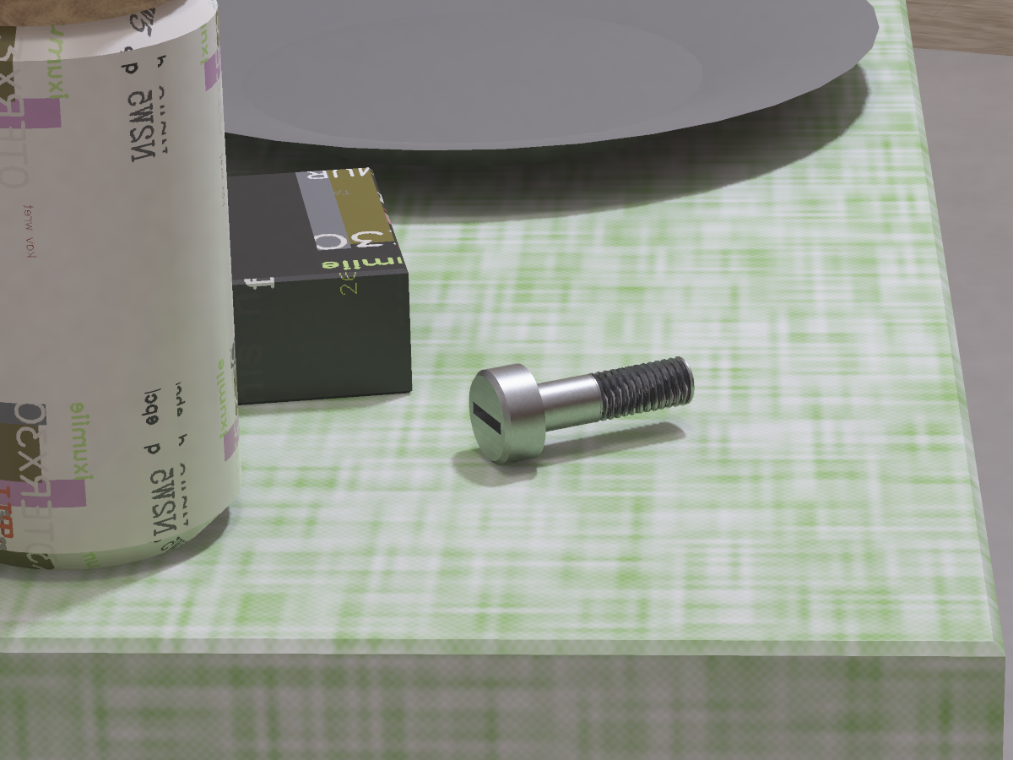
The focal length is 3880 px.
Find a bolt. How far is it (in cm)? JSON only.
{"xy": [543, 408], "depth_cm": 75.2}
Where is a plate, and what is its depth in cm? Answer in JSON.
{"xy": [518, 72], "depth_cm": 99.3}
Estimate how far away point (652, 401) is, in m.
0.768
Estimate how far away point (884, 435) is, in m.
0.770
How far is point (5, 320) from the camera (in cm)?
69.4
